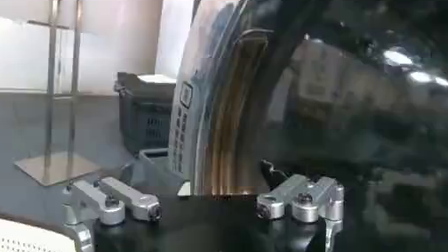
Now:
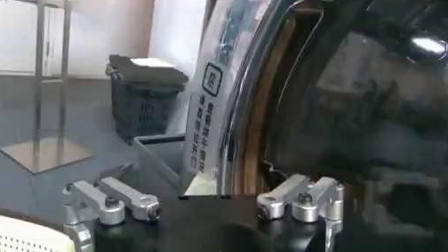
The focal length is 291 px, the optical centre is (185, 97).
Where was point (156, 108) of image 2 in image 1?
[162, 122]
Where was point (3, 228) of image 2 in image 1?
[15, 233]
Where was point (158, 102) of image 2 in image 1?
[164, 117]
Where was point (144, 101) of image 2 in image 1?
[150, 116]
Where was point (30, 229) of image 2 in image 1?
[40, 234]
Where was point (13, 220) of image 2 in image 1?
[25, 225]
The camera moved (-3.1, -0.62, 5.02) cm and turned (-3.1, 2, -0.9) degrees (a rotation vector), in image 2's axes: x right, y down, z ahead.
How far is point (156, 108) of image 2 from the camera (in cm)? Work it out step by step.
Match in image 1: (162, 122)
Lens distortion: small
Corrected for the turn = (162, 122) rotated by (3.1, -2, 0.9) degrees = (152, 106)
Disparity in x = 152 - 156 = -4 px, too small to triangulate
Depth: about 166.1 cm
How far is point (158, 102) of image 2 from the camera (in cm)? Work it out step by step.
Match in image 1: (164, 117)
Lens distortion: small
Corrected for the turn = (164, 117) rotated by (3.1, -2, 0.9) degrees = (154, 101)
Disparity in x = 154 - 158 = -4 px, too small to triangulate
Depth: about 165.4 cm
